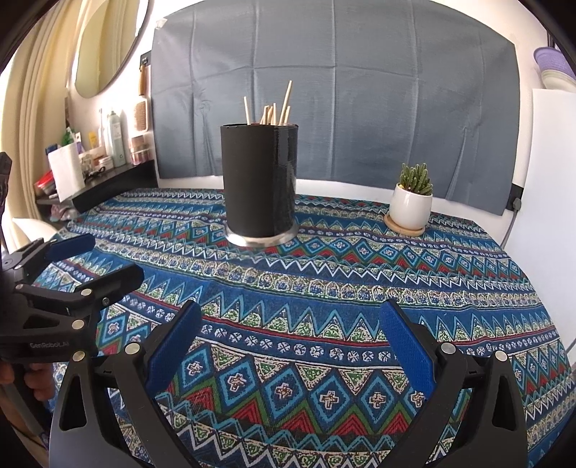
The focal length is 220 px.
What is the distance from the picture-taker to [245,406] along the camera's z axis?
4.89 inches

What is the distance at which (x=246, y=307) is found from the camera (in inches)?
8.28

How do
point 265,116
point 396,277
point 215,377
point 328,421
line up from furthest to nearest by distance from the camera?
point 265,116 > point 396,277 > point 215,377 > point 328,421

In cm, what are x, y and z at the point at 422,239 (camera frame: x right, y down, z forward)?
(23.6, -0.1, 33.5)

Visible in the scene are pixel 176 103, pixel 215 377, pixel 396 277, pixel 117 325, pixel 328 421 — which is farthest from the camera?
pixel 176 103

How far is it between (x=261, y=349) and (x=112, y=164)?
0.850 m

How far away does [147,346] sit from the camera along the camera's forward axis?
0.063m

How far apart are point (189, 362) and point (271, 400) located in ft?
0.246

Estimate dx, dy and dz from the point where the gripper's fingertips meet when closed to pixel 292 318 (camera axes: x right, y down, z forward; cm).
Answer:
(0.4, 3.8, 7.2)

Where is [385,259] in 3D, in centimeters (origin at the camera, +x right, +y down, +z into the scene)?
(13.3, 2.7, 28.0)

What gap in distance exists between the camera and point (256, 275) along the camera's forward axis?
25.1 centimetres

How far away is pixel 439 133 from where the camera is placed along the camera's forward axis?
0.418 metres

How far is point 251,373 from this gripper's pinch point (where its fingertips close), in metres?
0.077

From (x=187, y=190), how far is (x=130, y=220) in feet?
0.574

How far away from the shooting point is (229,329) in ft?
0.611

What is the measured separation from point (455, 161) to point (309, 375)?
0.610 m

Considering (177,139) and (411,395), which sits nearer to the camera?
(411,395)

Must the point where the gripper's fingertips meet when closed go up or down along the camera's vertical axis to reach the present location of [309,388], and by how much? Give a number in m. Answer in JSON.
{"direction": "down", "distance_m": 0.075}

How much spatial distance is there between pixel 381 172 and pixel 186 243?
18.83 inches

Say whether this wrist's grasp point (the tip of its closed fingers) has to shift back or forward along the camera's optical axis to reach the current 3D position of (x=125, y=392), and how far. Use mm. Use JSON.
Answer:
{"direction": "back", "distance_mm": 91}

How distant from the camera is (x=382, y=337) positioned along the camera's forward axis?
0.177 m

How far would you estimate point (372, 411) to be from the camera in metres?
0.117

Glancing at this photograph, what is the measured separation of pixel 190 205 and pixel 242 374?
1.255 ft

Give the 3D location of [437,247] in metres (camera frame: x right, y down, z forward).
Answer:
(0.253, 0.013, 0.313)

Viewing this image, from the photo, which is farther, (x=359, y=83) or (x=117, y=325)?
(x=359, y=83)

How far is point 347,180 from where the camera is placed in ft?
1.798

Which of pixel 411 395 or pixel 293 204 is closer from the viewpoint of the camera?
pixel 411 395
